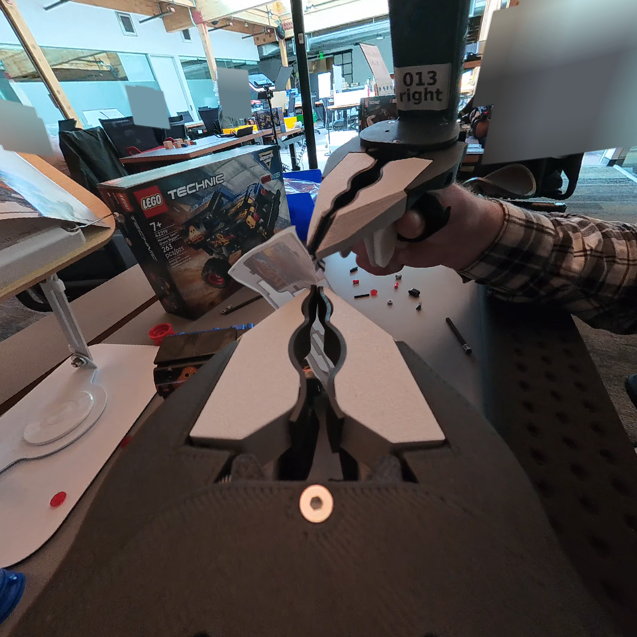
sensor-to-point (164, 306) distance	43 cm.
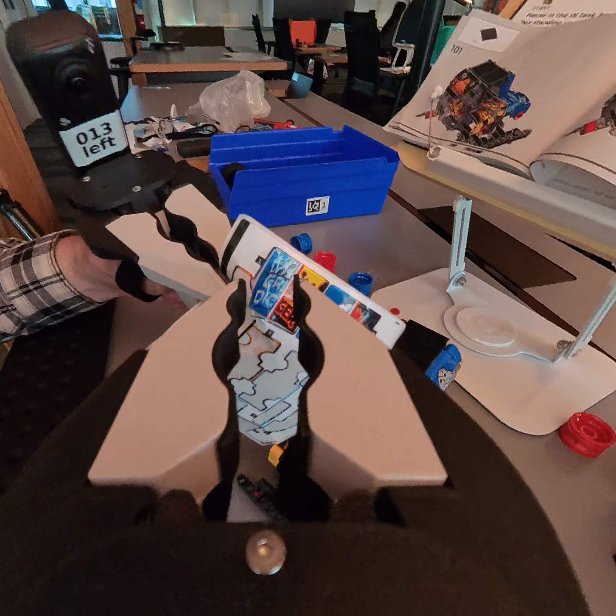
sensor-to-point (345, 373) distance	9 cm.
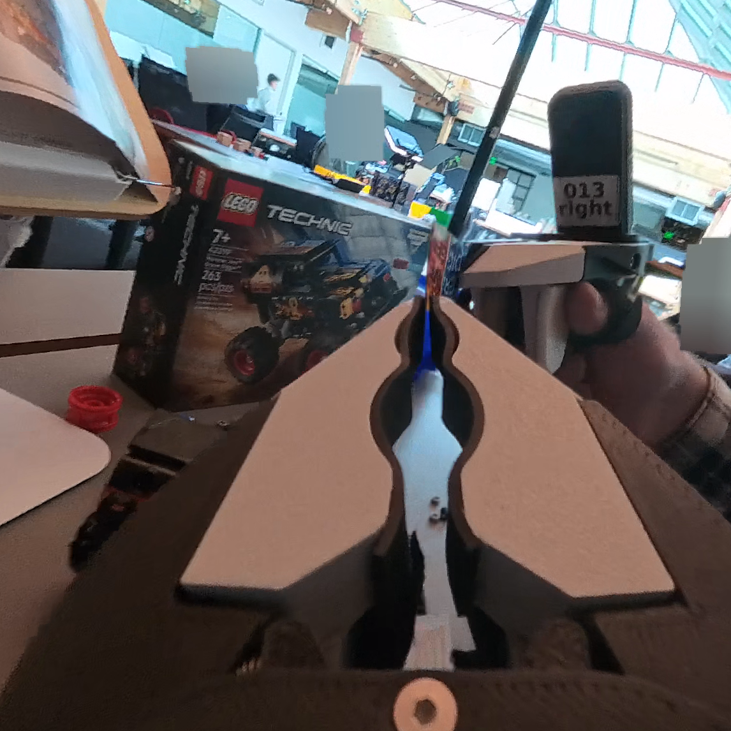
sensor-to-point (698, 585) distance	6 cm.
